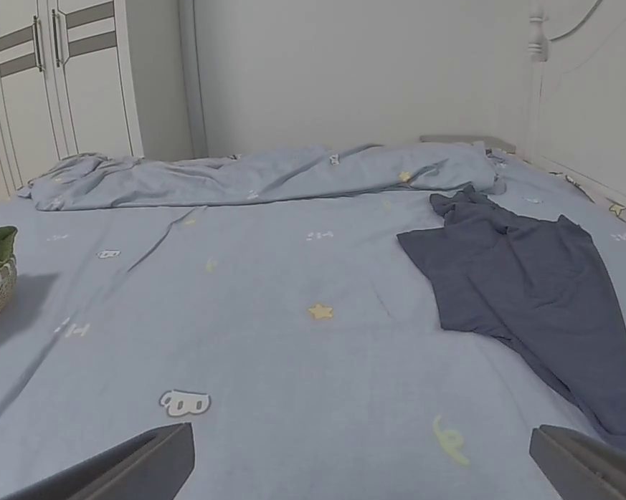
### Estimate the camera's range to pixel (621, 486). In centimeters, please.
about 5.1 centimeters

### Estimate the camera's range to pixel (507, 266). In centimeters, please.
about 51.1 centimeters

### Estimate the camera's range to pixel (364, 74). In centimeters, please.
about 171.3 centimeters

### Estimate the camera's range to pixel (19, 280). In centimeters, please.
about 58.4 centimeters

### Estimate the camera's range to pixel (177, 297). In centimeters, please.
about 51.3 centimeters

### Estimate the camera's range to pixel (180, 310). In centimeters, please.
about 48.5 centimeters

